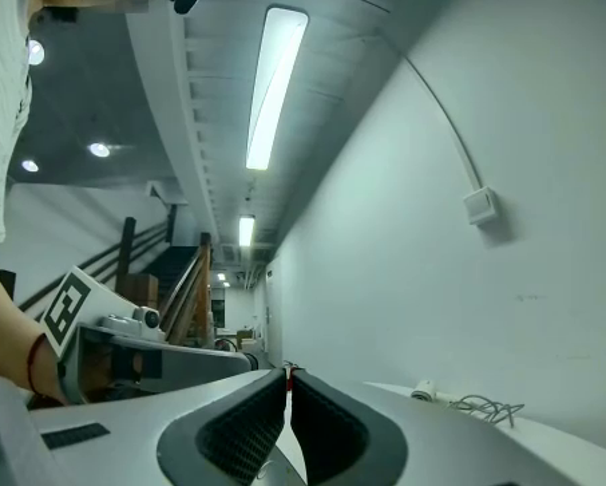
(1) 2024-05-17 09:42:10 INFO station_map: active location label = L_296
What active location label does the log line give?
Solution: The active location label is L_296.
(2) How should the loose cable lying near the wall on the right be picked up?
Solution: Gently, without snagging or tugging it.
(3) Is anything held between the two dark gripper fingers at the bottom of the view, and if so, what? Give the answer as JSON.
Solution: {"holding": null, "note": "The fingers look closed together, with no clear object held between them."}
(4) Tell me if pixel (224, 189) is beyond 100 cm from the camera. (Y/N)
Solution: Y
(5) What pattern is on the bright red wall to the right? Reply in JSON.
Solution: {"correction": "The wall on the right is not red; it is plain and pale, close to white.", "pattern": null}
